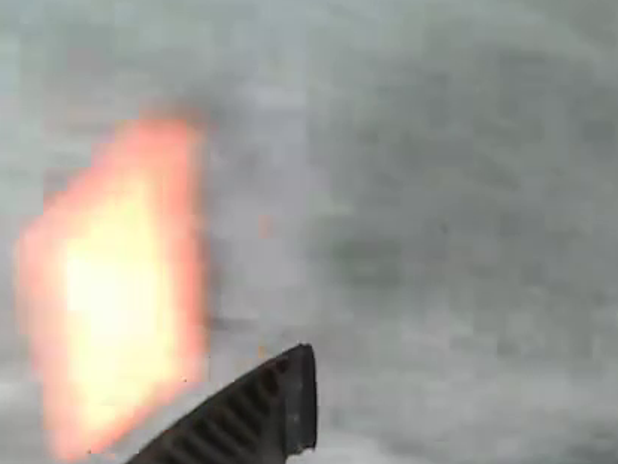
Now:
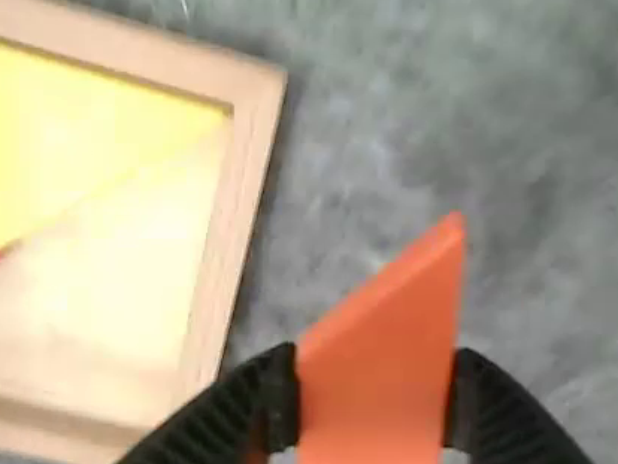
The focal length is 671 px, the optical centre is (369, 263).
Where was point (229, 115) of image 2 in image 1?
out of view
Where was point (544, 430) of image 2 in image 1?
on the gripper
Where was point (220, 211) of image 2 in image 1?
out of view
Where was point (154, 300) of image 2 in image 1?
out of view
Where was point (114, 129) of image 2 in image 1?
out of view
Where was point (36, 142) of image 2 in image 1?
out of view
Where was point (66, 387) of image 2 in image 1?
out of view
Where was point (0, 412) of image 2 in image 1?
out of view
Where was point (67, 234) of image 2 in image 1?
out of view
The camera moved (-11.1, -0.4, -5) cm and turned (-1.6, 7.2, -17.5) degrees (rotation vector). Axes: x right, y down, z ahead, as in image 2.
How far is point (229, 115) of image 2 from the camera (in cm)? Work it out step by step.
Match in image 1: out of view, so can't triangulate
Depth ≈ 15.4 cm
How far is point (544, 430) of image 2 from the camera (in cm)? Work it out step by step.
Match in image 1: it moves with the camera, so can't triangulate
Depth ≈ 10.2 cm
